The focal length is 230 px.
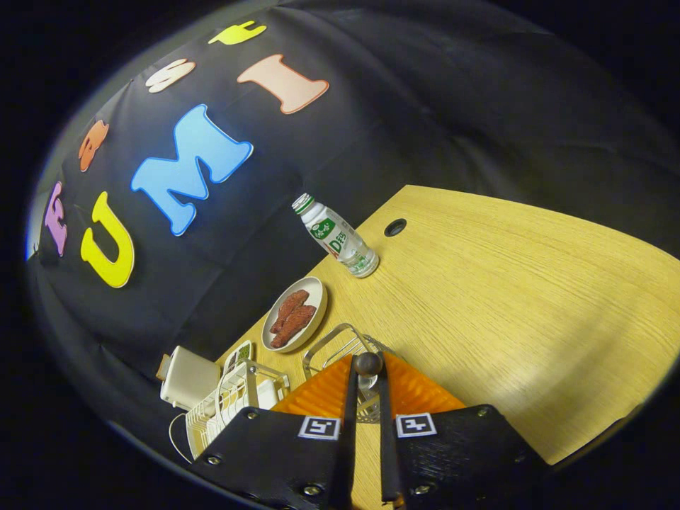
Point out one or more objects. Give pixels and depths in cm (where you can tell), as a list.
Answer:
- small dark rounded knob [367, 363]: 11.4 cm
- white oval plate [295, 314]: 46.4 cm
- silver wire basket [336, 347]
- white wire dish rack [227, 404]

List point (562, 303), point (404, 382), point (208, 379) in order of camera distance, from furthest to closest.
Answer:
point (208, 379), point (562, 303), point (404, 382)

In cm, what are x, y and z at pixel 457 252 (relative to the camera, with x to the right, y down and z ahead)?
(16.8, -0.5, 30.3)

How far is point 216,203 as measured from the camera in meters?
0.59

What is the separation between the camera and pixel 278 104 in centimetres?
52.6

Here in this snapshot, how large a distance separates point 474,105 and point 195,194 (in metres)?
0.84

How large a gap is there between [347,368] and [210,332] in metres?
0.75

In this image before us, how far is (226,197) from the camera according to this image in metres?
0.59

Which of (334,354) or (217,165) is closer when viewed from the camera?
(334,354)

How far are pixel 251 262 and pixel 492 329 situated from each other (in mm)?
632

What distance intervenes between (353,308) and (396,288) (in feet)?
0.28

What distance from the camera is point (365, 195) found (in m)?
0.67

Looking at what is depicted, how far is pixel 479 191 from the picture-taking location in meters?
0.66

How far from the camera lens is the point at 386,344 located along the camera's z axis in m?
0.28

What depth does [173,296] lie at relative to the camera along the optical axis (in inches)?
24.22

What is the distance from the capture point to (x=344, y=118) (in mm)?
578

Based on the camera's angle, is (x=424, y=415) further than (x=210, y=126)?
No

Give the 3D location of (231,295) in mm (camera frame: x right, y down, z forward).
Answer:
(-343, 139, 667)
